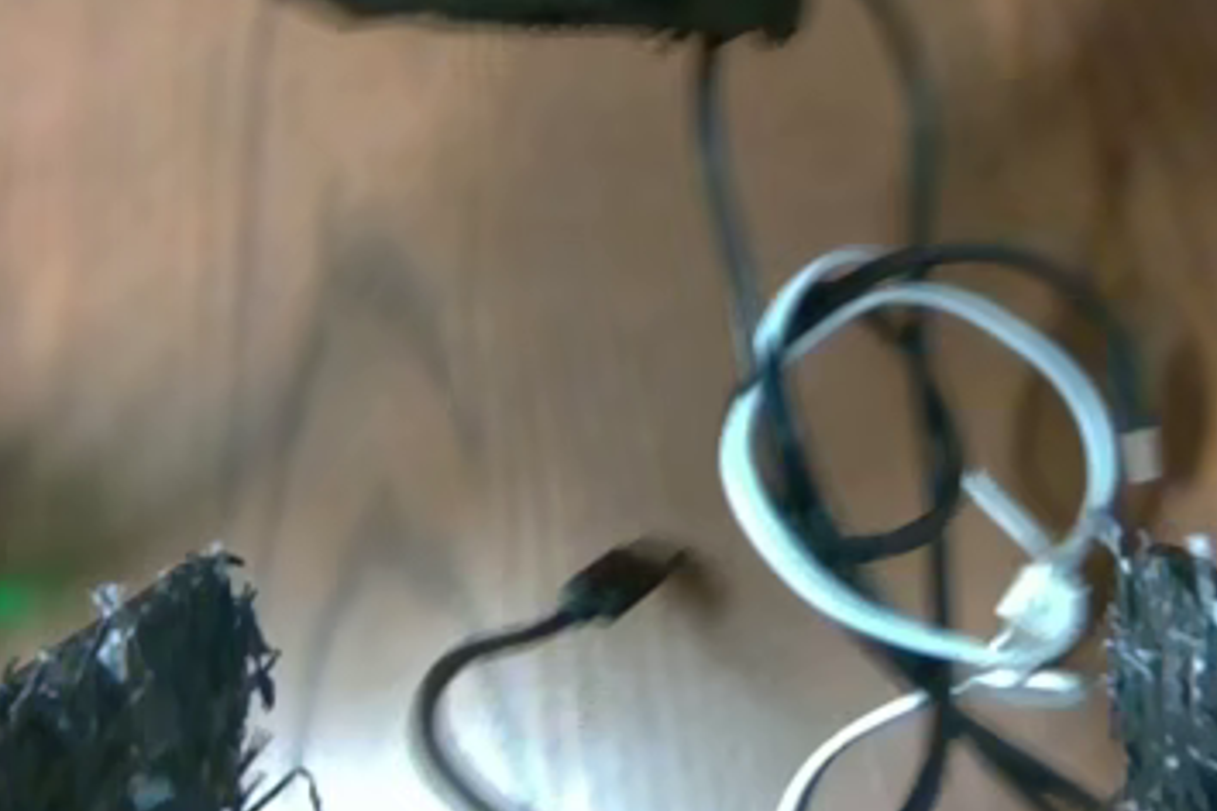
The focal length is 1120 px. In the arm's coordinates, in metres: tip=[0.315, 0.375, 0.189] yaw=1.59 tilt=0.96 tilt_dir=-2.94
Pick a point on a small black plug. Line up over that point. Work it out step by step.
Small black plug: pixel (634, 568)
Where the gripper would land: (869, 799)
Gap right in the picture ≈ -0.058 m
Gap up in the picture ≈ 0.057 m
Picture right, in the arm's axes = (cos(yaw), sin(yaw)) = (cos(1.59), sin(1.59)) = (-0.019, 1.000)
Picture up, in the arm's axes = (-sin(yaw), cos(yaw)) = (-1.000, -0.019)
Move = gap right × picture right + gap up × picture up = -0.058 × (-0.019, 1.000) + 0.057 × (-1.000, -0.019) = (-0.056, -0.059) m
New position = tip + move = (0.315, 0.375) + (-0.056, -0.059) = (0.259, 0.316) m
Length of the move = √((-0.056)² + (-0.059)²) = 0.081 m
Already lined up (within 0.02 m)? 0.081 ≥ 0.02, so no
